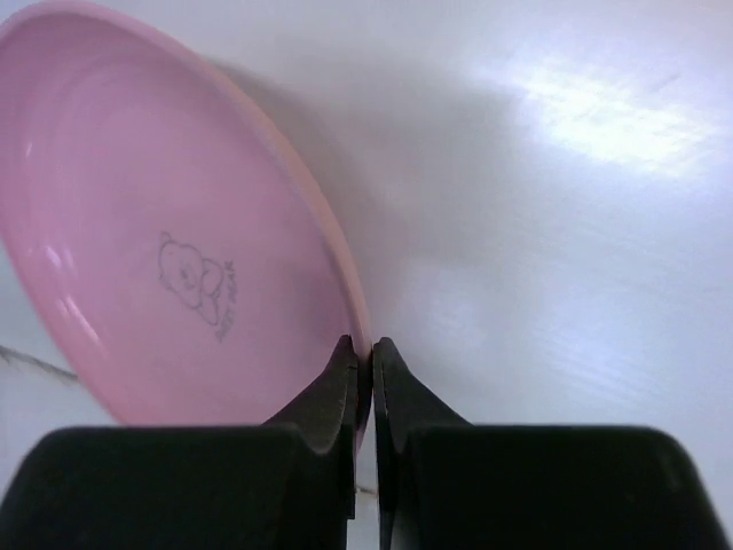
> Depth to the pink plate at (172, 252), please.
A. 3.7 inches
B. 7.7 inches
B
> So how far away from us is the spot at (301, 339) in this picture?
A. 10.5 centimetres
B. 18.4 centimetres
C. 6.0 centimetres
B
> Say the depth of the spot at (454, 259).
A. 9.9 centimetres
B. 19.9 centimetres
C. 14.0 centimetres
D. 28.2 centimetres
B
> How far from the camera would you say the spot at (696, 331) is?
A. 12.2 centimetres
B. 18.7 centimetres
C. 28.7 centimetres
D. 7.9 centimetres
B
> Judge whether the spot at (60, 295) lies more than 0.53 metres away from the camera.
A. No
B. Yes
A
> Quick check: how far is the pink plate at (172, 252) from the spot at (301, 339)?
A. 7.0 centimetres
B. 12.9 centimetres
A
